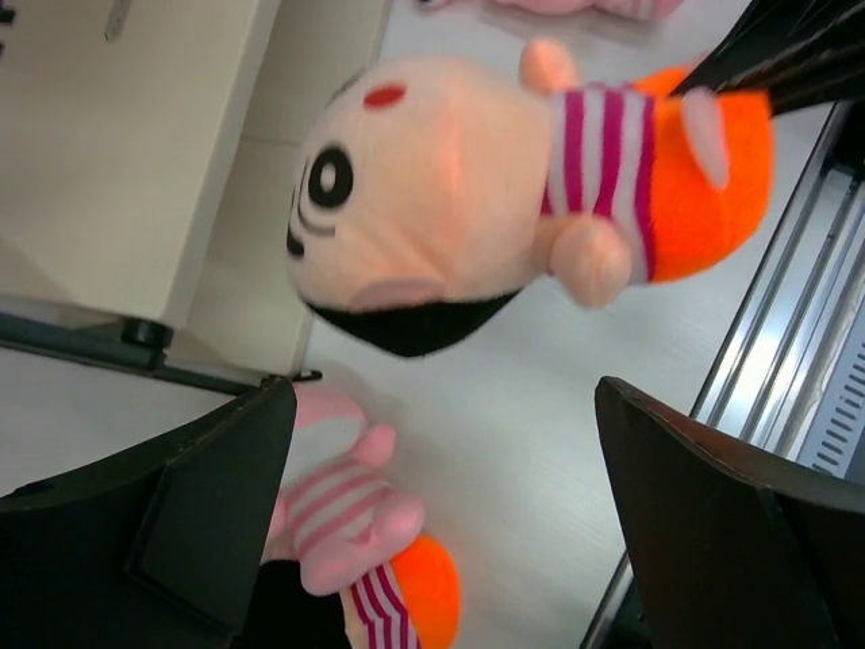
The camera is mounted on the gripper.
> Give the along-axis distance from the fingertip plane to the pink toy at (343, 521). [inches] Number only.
2.1
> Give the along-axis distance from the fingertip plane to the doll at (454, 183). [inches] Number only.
1.9
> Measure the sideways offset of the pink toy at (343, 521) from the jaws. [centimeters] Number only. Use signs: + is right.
-7.0
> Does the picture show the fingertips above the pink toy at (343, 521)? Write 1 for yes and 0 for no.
1
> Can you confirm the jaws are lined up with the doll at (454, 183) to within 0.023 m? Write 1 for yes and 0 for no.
0
